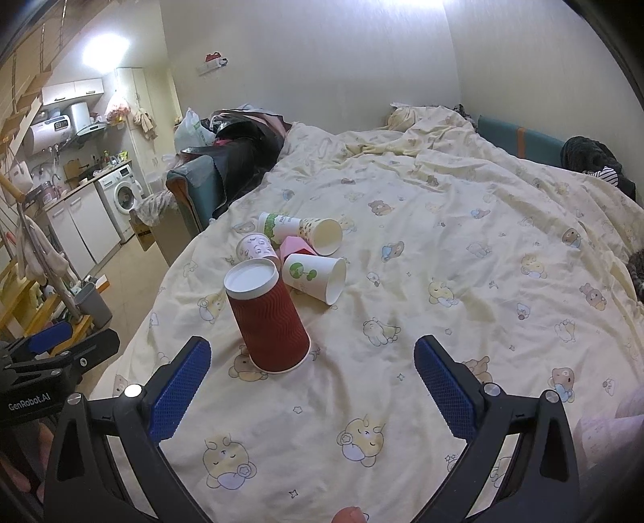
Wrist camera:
Give me the range from the camera to the spot at (220, 67). Reply in plain English.
Approximately 1.22 metres.
Please tell me the depth of the tree-print cup at pixel (316, 278) as seen from the camera. Reply in plain English.
The tree-print cup at pixel (316, 278) sits about 0.35 metres away.
Give me the depth of the spot at (371, 328). Reply in plain English.
0.32 metres from the camera.
Now find how far the tree-print cup at pixel (316, 278) is from the spot at (159, 335). Reply in plain English.
About 0.25 metres apart.
Estimate how far from the lens the spot at (126, 162) is. Reply in plain English.
I'd estimate 2.17 metres.
Range to the spot at (159, 335)? Reply in plain English.
That's 0.31 metres.
Quick one: the spot at (133, 192) nearer the lens than the green-banded cup at pixel (282, 227)? Return a boolean.
False
Is it the spot at (295, 117) or the spot at (151, 162) that's closer to the camera? Reply in plain English.
It's the spot at (295, 117).
